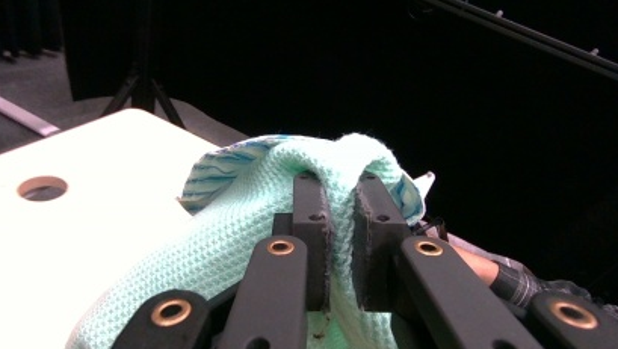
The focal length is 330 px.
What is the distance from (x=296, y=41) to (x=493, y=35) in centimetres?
67.4

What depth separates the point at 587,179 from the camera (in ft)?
3.825

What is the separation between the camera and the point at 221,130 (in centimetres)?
174.0

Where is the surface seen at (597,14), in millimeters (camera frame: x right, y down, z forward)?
(869, -483, 995)

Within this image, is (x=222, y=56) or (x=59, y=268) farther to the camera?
(x=222, y=56)

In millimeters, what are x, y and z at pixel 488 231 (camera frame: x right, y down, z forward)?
(751, 240, 1372)

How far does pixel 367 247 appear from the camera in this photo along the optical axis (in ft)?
0.263

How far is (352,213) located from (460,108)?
48.55 inches

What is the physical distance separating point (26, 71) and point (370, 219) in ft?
7.895

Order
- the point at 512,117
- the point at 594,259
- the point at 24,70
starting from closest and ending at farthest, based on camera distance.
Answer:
the point at 512,117
the point at 594,259
the point at 24,70

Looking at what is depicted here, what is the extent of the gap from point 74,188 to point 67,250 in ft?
0.342

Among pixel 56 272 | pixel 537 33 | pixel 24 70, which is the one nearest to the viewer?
pixel 56 272

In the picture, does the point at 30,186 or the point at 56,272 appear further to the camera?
the point at 30,186

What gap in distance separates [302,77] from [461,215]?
86.9 cm

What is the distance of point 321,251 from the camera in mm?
80

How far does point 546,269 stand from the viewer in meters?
1.358

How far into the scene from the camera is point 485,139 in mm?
1207

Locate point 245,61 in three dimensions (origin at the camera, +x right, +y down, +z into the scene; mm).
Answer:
(-266, -474, 1369)

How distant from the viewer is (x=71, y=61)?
1.364 metres

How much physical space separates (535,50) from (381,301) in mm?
1253

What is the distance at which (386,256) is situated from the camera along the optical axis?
0.080 m

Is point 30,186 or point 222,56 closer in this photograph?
point 30,186

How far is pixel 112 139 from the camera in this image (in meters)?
0.519
